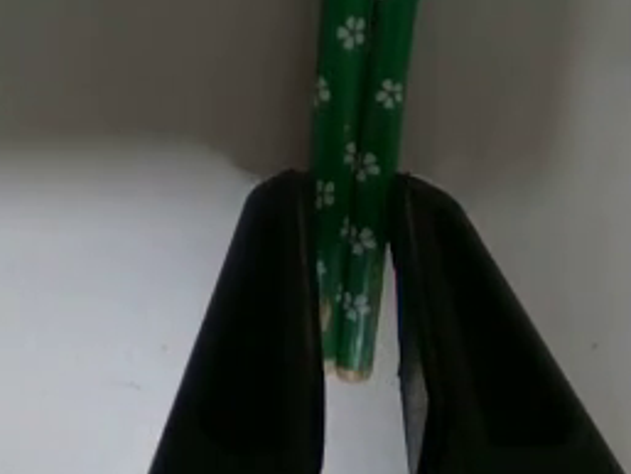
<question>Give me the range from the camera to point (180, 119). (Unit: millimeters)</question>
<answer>141 mm</answer>
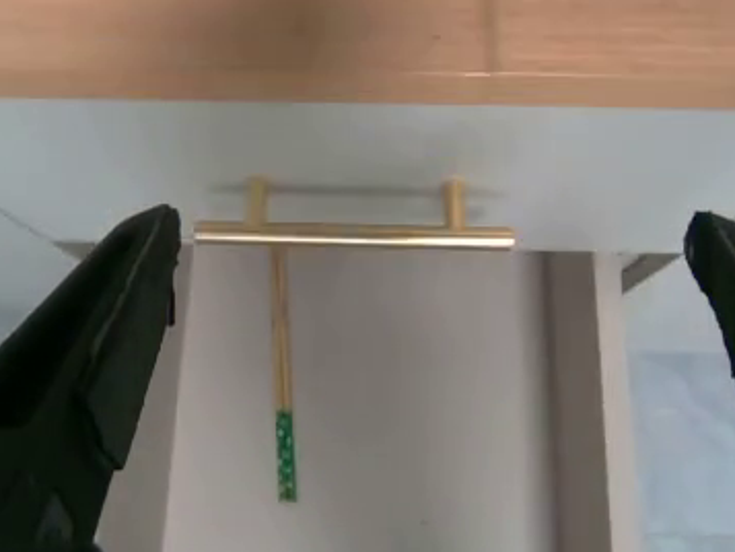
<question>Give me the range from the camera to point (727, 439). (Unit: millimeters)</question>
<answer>924 mm</answer>
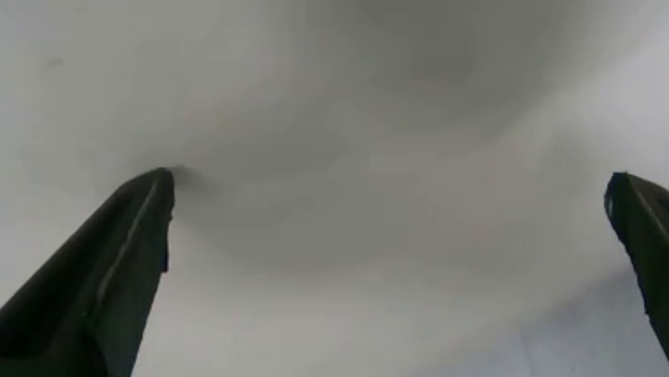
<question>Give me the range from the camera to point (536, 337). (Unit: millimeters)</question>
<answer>658 mm</answer>
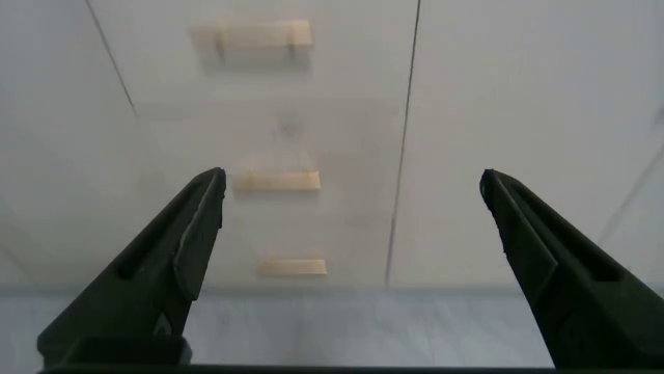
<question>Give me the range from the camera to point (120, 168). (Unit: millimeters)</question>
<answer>594 mm</answer>
